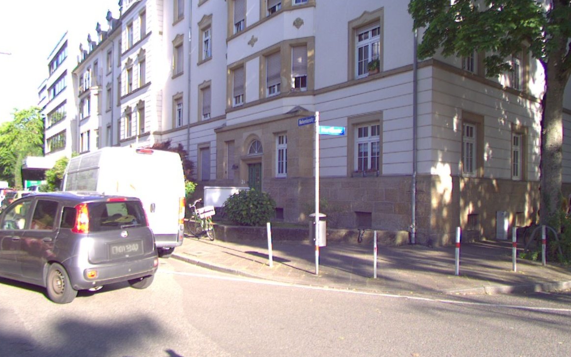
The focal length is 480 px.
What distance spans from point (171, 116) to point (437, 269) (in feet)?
73.8

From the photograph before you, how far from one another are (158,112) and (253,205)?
17391mm

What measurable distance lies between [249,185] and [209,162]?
7004mm

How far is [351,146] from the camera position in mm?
16598

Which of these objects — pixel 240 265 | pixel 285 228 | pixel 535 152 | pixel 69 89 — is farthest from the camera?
pixel 69 89

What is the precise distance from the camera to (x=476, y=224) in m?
16.1

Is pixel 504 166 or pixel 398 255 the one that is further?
pixel 504 166

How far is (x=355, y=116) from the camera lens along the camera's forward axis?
16.4 m

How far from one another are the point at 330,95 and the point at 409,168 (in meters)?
4.28

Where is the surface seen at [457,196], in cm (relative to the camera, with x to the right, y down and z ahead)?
(505, 51, 1483)

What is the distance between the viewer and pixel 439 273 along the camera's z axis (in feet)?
31.4

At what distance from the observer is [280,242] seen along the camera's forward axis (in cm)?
1377

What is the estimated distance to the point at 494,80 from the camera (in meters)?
16.7

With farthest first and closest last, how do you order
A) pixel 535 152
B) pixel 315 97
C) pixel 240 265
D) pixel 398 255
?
pixel 535 152
pixel 315 97
pixel 398 255
pixel 240 265

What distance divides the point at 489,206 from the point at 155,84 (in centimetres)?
2173

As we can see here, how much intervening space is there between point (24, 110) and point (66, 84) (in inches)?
783

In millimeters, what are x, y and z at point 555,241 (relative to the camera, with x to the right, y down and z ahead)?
(6255, 1411, 11874)

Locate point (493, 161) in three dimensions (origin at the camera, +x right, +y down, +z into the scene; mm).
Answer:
(6839, -521, 16715)

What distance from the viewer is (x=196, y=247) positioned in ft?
41.3

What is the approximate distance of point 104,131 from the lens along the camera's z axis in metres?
41.9

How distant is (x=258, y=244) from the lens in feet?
43.2

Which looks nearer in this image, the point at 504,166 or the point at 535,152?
the point at 504,166

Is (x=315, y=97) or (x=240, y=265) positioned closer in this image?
(x=240, y=265)
